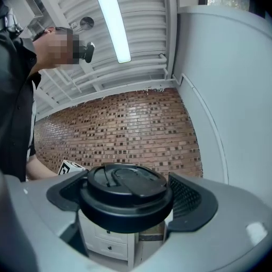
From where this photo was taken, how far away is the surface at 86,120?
1.36m.

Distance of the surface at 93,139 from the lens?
1.20m.

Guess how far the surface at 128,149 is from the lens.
1.09m.

